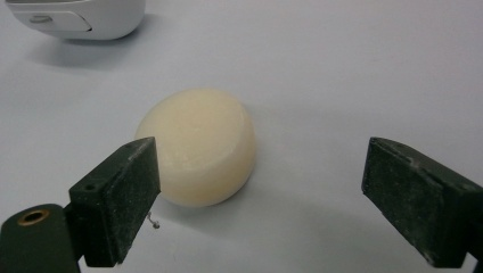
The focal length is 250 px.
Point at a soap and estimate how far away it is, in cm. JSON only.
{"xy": [197, 146], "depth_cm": 12.1}
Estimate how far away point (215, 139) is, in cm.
12.2
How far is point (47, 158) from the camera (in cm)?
18.4
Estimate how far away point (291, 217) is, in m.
0.130
